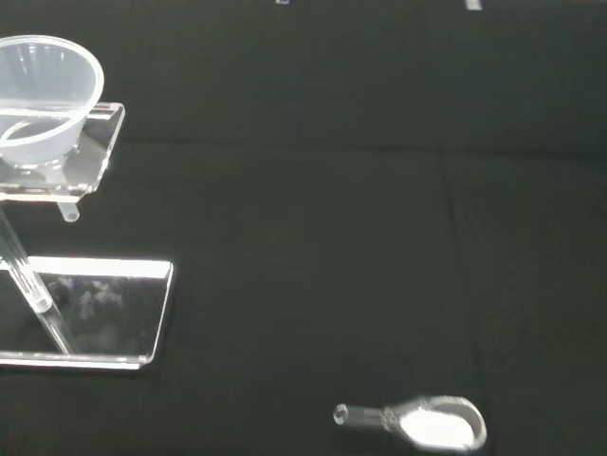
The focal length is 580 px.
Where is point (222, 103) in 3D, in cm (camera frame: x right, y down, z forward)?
(-9.7, -14.5, 67.0)

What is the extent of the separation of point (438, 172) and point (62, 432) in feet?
1.367

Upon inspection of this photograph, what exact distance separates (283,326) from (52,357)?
7.14 inches

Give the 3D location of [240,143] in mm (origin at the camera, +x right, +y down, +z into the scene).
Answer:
(-71, -92, 625)

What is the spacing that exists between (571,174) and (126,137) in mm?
471

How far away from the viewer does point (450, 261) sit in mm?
528

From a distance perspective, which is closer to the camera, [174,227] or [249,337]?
[249,337]

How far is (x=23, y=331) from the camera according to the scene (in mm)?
471

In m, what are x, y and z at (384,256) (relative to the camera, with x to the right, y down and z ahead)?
(0.072, 0.025, 0.530)

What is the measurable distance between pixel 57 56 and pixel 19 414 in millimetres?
261

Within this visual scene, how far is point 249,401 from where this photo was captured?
1.434 feet

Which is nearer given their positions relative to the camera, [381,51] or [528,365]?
[528,365]

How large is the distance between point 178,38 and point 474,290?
0.497 metres

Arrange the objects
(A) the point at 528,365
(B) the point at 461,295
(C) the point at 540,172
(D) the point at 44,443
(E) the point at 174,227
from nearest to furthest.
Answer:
(D) the point at 44,443 → (A) the point at 528,365 → (B) the point at 461,295 → (E) the point at 174,227 → (C) the point at 540,172

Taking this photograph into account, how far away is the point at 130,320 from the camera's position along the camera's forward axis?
1.573ft

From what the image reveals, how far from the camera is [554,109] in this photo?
0.675 metres

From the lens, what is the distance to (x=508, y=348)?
18.60 inches

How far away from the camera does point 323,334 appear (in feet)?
1.559

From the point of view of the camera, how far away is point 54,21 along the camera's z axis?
77.1 cm

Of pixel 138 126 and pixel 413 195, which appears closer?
pixel 413 195

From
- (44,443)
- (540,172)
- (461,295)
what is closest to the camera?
(44,443)

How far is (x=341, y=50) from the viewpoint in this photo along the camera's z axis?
74.4cm

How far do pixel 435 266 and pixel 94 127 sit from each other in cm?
31.4
